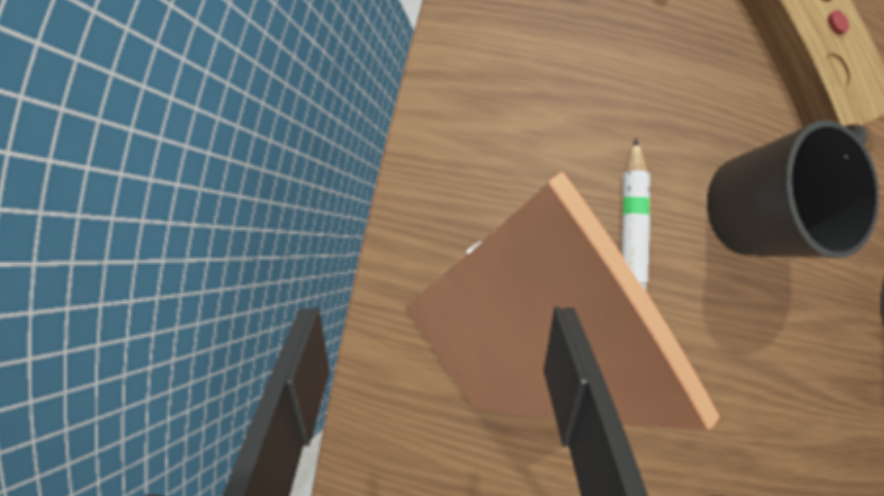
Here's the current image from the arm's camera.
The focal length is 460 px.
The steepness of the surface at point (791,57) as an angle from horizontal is 90 degrees.
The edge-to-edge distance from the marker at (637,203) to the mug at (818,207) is 46 mm.
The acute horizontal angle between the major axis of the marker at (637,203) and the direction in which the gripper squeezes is 87 degrees.
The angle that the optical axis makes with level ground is 82 degrees.
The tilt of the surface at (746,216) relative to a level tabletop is 90 degrees.
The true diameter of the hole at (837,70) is 26 mm.
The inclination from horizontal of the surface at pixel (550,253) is 61 degrees.
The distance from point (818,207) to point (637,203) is 125 mm.
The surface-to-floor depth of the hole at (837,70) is 4 mm.
